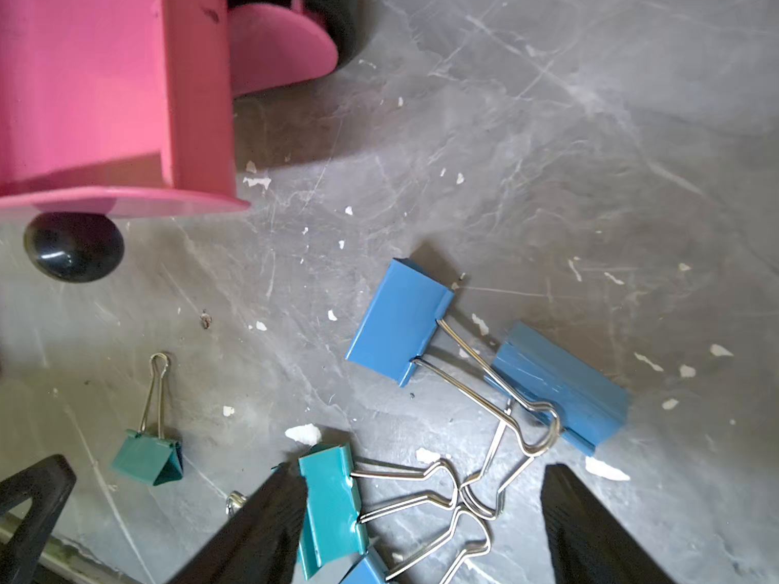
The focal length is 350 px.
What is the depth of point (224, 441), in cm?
23.0
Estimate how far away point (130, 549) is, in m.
0.269
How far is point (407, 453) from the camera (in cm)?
17.9
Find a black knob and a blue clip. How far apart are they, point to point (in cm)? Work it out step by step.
Black knob: at (74, 243), depth ≈ 14.0 cm
Blue clip: at (412, 301), depth ≈ 16.1 cm
Gap across the image ≈ 13.9 cm
Depth gap = 16.1 − 14.0 = 2.1 cm
Distance = √(gap across the image² + depth gap²) = √(13.9² + 2.1²) = 14.1 cm
